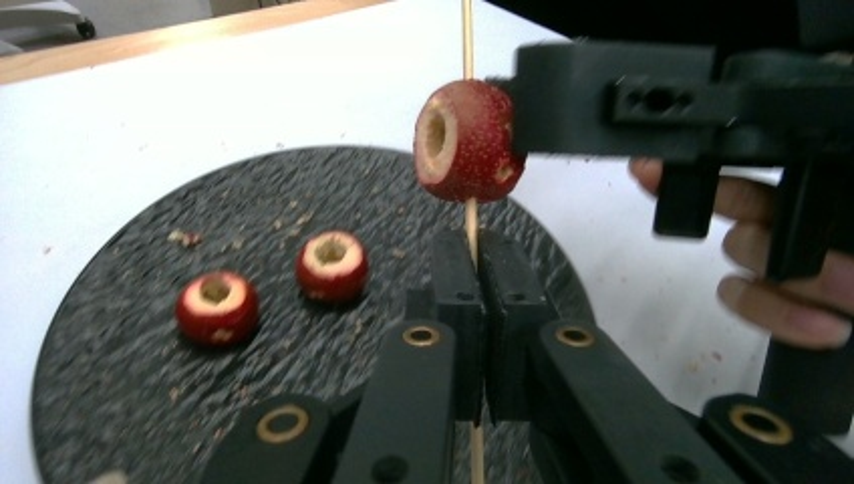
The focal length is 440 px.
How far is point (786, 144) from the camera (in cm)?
8.9
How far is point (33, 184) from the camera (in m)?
0.232
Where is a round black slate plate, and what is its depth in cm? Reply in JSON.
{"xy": [121, 402], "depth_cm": 14.4}
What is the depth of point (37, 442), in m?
0.128
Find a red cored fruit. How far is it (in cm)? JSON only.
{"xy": [468, 142], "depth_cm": 8.4}
